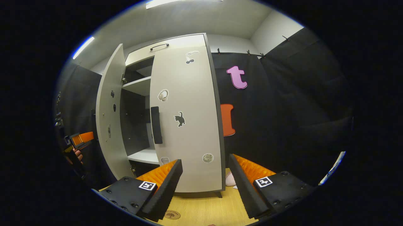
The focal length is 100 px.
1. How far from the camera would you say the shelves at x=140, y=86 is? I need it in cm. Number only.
50
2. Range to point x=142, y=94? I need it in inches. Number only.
26
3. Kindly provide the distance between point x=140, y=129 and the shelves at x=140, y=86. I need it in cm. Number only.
36
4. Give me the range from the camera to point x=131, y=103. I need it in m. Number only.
0.54
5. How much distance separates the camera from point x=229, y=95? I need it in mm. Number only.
901
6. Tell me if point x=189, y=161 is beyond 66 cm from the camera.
No.
